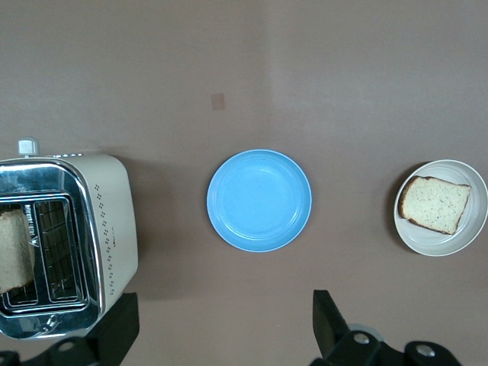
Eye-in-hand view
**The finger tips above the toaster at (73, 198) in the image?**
No.

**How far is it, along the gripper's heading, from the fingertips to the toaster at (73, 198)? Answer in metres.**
0.221 m more.

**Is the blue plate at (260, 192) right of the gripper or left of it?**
Looks like right.

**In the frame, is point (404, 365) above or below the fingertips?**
In the frame, point (404, 365) is below the fingertips.

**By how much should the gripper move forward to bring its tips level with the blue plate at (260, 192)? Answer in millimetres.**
Approximately 413 mm.

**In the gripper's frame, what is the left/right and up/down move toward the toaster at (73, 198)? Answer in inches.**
The gripper should go 8.5 in left and 1.1 in up.

